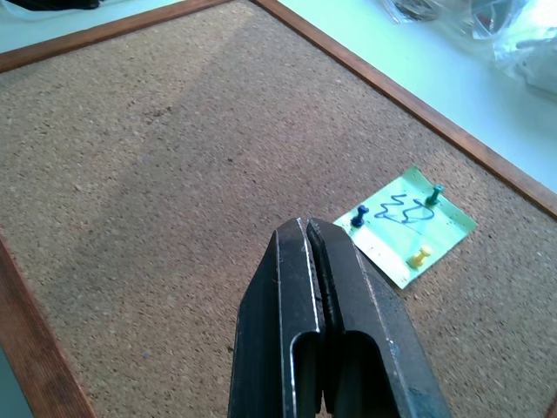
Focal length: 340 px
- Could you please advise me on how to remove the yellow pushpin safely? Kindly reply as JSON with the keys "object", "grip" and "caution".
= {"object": "yellow pushpin", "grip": "Hold it firmly by its plastic head and pull it straight out.", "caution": "Keep the sharp point away from people and avoid tearing the paper."}
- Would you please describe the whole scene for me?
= A cork board with a wooden frame lies on a pale surface, with a small piece of paper pinned to it. A dark gripper reaches in from the bottom of the view. Some clear plastic packaging sits in the top right corner, and part of a black object shows at the top left.
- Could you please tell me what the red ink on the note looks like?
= The ink is blue, not red.
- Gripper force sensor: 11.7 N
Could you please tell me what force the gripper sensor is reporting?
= The gripper force sensor is reporting 11.7 N.
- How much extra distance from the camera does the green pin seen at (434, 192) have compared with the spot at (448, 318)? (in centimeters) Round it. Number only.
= 4
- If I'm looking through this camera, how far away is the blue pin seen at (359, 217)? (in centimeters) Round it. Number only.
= 20
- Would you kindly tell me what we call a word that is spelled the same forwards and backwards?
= A palindrome.
